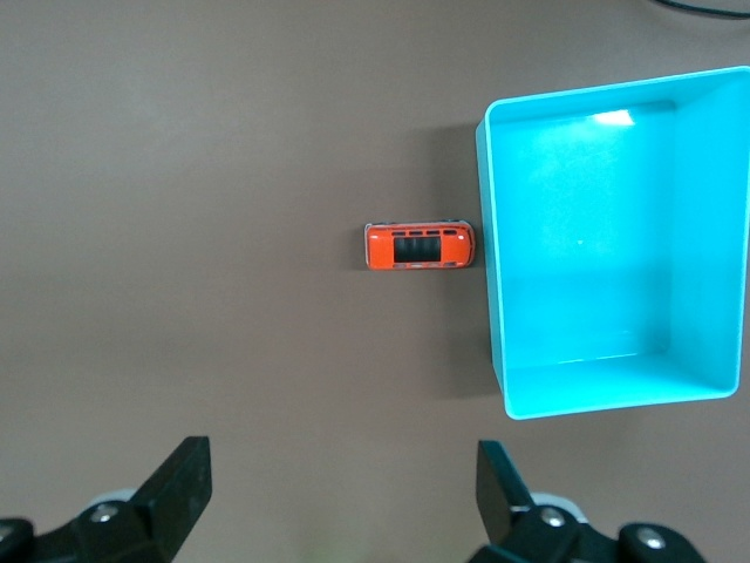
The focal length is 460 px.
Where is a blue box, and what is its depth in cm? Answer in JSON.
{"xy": [615, 184], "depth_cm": 51.8}
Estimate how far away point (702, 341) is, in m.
0.502
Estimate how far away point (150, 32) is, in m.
0.487
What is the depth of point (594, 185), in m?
0.519
